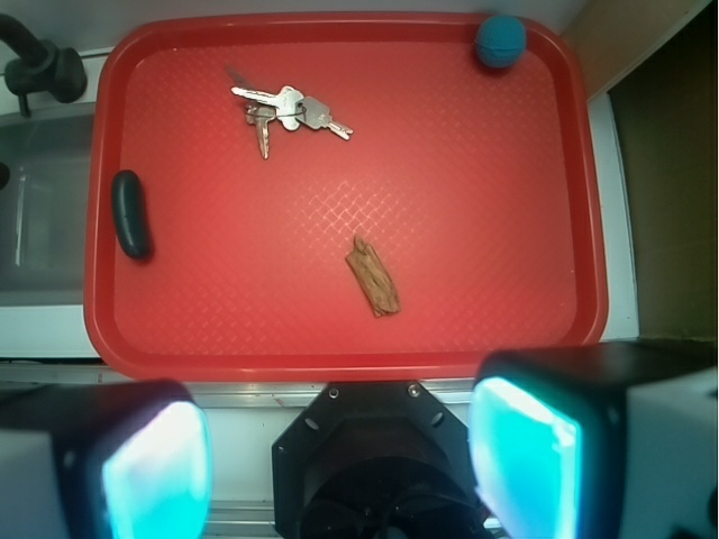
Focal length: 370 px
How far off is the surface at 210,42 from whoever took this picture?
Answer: Approximately 30.4cm
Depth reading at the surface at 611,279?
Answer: Approximately 30.0cm
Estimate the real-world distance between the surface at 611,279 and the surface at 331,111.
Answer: Approximately 27.4cm
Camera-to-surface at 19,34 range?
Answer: Approximately 23.0cm
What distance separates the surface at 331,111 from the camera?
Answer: Approximately 30.6cm
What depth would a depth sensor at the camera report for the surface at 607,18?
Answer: Approximately 25.4cm
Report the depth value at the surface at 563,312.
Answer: Approximately 29.4cm
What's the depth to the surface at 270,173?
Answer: Approximately 30.1cm
